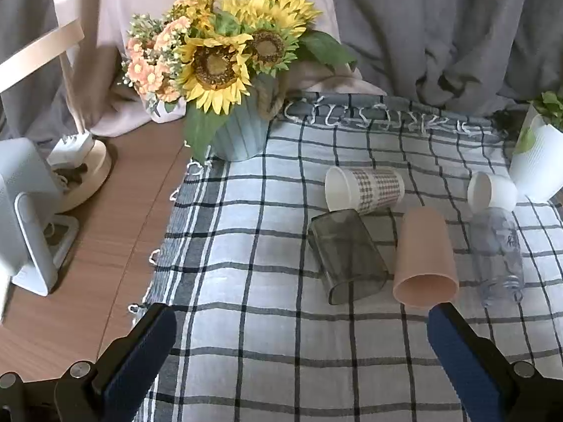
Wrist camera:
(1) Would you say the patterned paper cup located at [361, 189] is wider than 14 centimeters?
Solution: no
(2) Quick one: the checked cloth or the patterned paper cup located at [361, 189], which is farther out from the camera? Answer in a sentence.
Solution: That's the patterned paper cup.
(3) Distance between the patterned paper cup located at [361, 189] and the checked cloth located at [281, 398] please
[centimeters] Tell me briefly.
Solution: roughly 25.5 centimeters
